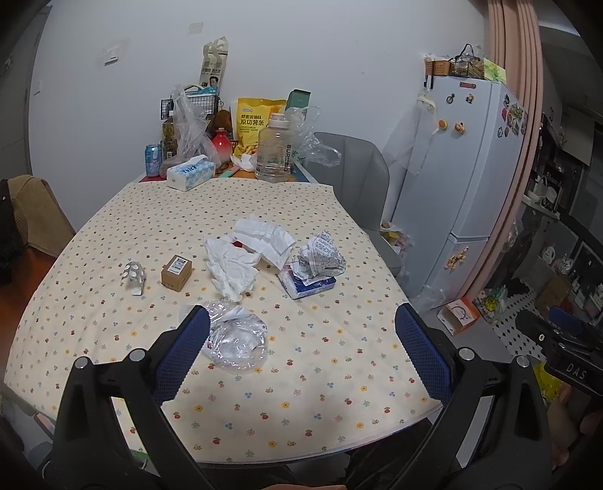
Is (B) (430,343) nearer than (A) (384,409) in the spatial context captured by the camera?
Yes

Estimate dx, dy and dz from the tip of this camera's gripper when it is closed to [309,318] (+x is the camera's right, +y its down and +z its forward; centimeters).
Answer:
(1.2, 7.0, 17.3)

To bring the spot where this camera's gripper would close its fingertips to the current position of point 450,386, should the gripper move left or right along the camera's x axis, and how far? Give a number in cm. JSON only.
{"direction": "right", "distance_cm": 5.1}

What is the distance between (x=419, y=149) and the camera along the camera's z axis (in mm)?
1154

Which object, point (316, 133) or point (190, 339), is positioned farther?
point (316, 133)

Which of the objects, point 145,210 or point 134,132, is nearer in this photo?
point 145,210

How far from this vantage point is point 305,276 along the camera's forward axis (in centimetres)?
33.0

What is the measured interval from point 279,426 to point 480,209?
50.80 inches

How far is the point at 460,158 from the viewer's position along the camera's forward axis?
3.028ft

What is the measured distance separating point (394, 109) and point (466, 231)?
2.641ft

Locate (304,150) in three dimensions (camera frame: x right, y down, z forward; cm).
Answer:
(1.1, -32.1, 77.1)

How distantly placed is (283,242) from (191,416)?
0.307 m

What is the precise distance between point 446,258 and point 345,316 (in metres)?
1.060

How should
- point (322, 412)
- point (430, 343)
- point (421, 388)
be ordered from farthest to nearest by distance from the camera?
1. point (421, 388)
2. point (322, 412)
3. point (430, 343)

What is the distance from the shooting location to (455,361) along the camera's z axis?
6.2cm

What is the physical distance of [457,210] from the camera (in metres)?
0.995

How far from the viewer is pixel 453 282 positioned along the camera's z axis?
4.037 ft

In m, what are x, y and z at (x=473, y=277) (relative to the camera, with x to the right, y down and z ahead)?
(1.191, 0.250, 1.267)

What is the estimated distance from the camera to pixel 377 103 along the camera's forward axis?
1096 mm

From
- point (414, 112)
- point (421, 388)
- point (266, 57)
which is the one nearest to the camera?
point (421, 388)

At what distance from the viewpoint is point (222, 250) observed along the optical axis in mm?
327

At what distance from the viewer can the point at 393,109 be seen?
44.33 inches

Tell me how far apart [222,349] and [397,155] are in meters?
1.385

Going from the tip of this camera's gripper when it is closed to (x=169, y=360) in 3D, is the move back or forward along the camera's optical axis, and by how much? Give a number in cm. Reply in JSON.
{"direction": "back", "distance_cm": 6.2}

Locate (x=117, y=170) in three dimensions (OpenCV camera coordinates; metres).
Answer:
(-1.028, -0.397, 0.953)

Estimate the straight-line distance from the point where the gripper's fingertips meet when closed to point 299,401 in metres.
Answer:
0.150

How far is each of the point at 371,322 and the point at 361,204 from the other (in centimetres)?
99.0
